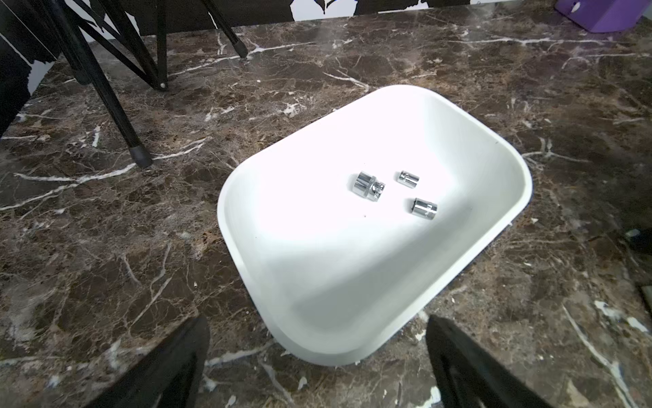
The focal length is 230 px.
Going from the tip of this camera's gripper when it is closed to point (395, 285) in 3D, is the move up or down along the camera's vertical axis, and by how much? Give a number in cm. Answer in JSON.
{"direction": "down", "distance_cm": 2.3}

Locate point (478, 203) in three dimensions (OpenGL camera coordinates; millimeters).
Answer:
(156, -5, -225)

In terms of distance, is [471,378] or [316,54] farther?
[316,54]

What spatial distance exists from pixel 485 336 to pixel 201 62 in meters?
0.51

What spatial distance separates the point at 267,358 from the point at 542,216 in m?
0.30

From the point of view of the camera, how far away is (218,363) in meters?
0.18

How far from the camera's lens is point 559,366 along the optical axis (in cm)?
17.7

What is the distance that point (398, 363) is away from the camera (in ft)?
0.59

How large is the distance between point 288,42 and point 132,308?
0.43 metres

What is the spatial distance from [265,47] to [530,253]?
46.8 cm

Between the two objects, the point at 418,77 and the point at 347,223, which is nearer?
the point at 347,223

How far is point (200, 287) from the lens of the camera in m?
0.21

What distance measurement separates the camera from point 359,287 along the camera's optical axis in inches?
8.05

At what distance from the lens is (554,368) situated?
177mm

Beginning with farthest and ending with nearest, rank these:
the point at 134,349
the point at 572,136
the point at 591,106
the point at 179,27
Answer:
the point at 179,27
the point at 591,106
the point at 572,136
the point at 134,349

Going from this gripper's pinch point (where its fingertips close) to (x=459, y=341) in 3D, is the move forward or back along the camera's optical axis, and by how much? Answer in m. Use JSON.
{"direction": "back", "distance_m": 0.018}

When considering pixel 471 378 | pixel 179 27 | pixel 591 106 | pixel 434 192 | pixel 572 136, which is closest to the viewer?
pixel 471 378

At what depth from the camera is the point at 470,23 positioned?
444 mm

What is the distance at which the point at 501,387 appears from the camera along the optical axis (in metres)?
0.06

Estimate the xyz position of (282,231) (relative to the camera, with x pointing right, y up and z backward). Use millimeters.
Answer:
(-38, -31, -231)

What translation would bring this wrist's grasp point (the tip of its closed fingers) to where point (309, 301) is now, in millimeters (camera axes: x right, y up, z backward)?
(-9, -34, -104)

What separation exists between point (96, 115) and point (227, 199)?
12.22 inches

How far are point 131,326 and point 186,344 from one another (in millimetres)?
171

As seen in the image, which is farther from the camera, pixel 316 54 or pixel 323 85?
pixel 316 54

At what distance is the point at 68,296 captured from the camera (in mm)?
207

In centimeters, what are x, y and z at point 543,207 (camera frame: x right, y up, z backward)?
(23.9, -1.0, -24.4)

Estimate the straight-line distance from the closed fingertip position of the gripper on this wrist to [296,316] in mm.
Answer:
108
